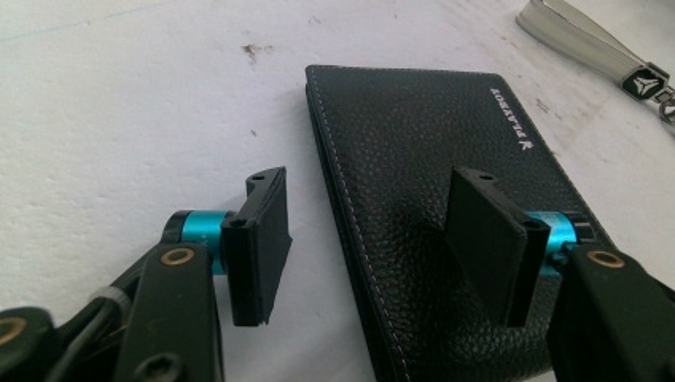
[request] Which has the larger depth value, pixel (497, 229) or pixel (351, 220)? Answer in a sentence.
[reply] Of pixel (497, 229) and pixel (351, 220), the one farther from the camera is pixel (351, 220).
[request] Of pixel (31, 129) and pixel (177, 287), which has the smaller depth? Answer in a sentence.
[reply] Of pixel (177, 287) and pixel (31, 129), the one nearer the lens is pixel (177, 287).
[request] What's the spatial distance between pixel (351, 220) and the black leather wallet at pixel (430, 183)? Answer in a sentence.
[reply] Pixel (351, 220) and the black leather wallet at pixel (430, 183) are 2.9 cm apart.
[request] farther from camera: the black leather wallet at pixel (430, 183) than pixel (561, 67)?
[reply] No.
